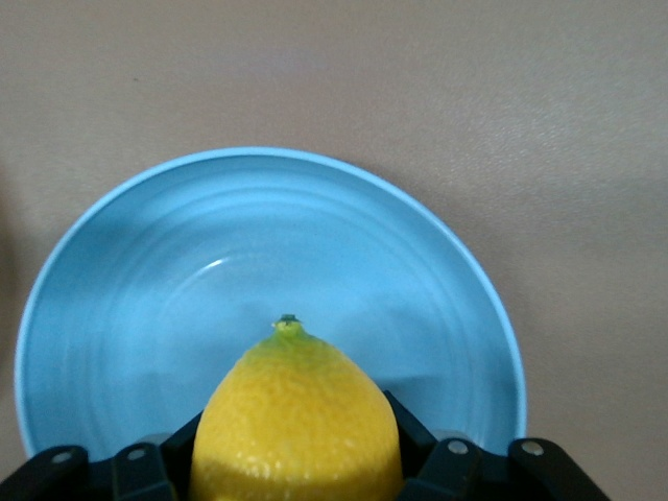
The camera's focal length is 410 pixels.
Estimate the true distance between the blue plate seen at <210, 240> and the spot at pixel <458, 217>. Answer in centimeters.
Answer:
10.3
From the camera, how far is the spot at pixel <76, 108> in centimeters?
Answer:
17.4
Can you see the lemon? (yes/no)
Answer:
Yes.
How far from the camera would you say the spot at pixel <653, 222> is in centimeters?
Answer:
15.9
